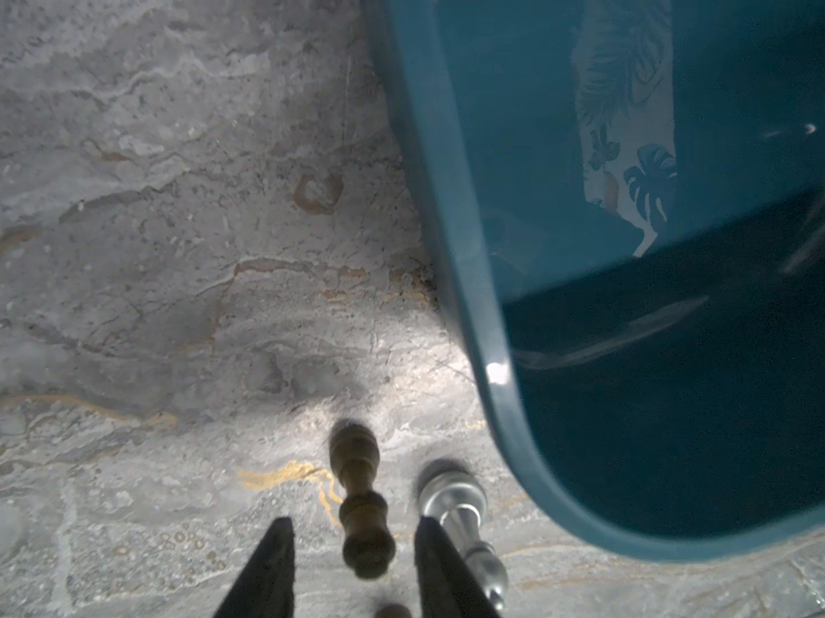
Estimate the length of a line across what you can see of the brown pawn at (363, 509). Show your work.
Physical size ≈ 4.7 cm
Endpoints: (352, 424), (372, 578)
Apparent size = √((372 - 352)² + (578 - 424)²) = 155 px
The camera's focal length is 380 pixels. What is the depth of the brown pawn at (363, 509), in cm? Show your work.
Distance from the camera = focal length × physical size / apparent size = 380 × 4.7 / 155 = 11.5 cm
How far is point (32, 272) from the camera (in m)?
0.109
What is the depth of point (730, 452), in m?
0.088
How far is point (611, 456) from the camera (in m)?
0.092
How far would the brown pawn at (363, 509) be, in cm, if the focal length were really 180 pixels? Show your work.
Distance from the camera = focal length × physical size / apparent size = 180 × 4.7 / 155 = 5.5 cm
